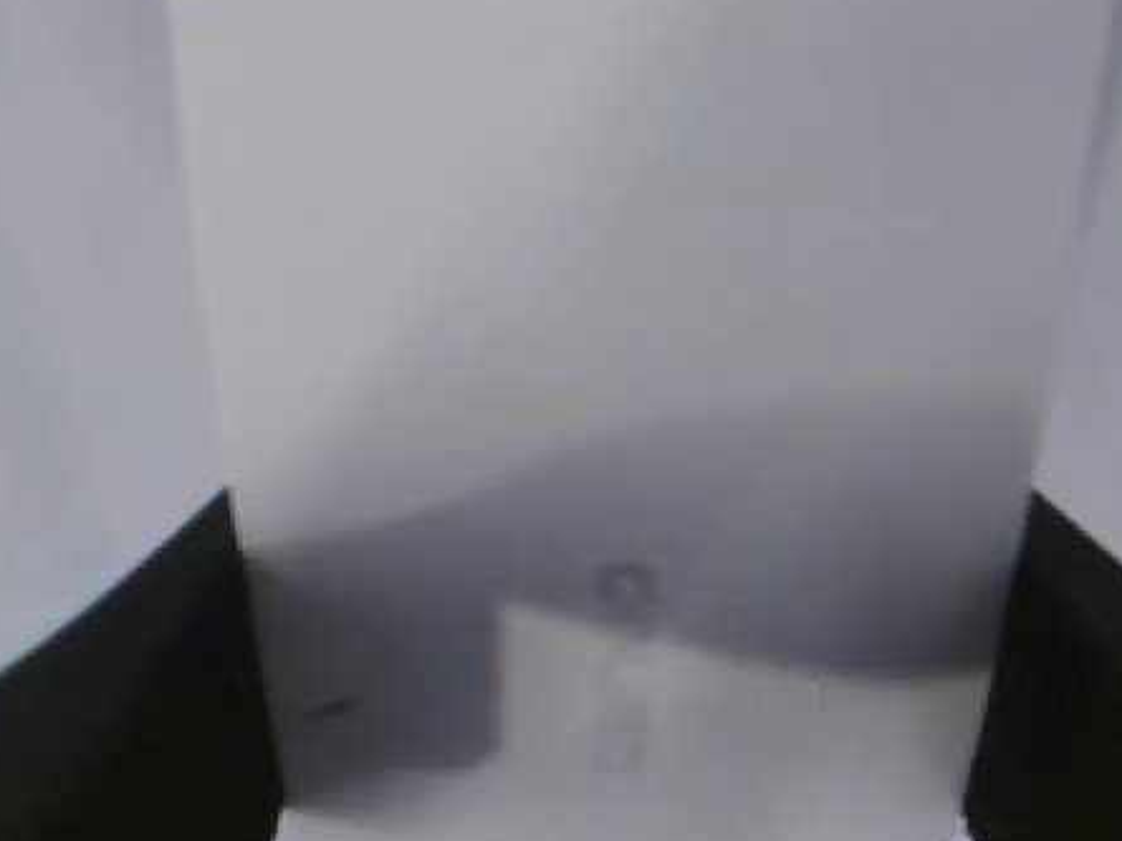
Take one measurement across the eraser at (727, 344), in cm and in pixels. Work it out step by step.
Actual span ≈ 6.2 cm
Edges: (213, 344), (1044, 344)
Span in the image = 1044 − 213 = 831 px
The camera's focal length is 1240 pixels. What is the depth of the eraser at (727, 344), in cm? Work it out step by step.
Depth = focal length × actual span ÷ span in the image = 1240 × 6.2 ÷ 831 = 9.3 cm
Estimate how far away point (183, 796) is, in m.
0.086
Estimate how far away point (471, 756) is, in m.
0.106
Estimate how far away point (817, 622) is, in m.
0.100
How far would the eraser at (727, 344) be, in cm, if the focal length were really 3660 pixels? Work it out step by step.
Depth = focal length × actual span ÷ span in the image = 3660 × 6.2 ÷ 831 = 27.3 cm
